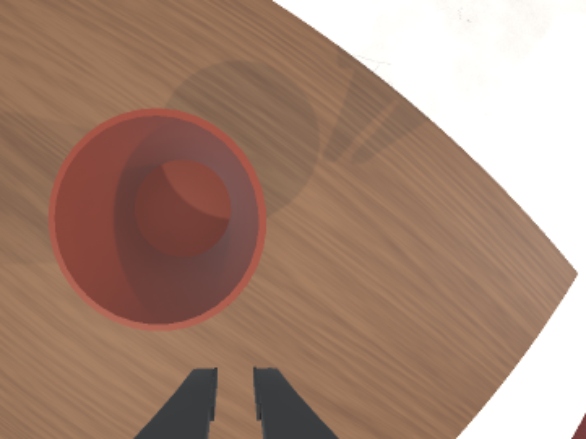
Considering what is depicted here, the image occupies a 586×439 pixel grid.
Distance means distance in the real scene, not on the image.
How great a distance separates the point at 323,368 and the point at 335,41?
20.4 cm

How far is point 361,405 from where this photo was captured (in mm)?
274

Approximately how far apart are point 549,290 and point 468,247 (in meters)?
0.082

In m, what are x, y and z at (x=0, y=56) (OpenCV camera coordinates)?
(-0.187, -0.113, 0.228)

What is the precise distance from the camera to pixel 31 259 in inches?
9.53

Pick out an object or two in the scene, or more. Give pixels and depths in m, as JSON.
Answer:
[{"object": "cup", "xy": [156, 220], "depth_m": 0.245}]

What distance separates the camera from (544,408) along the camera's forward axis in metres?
0.296

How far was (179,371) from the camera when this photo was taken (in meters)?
0.259

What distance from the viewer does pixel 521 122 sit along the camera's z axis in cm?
27.1

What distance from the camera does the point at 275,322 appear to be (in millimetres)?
262

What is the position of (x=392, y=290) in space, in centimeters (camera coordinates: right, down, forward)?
(6.3, 4.3, 26.9)

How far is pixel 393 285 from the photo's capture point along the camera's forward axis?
269 mm

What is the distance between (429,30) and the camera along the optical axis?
0.259m
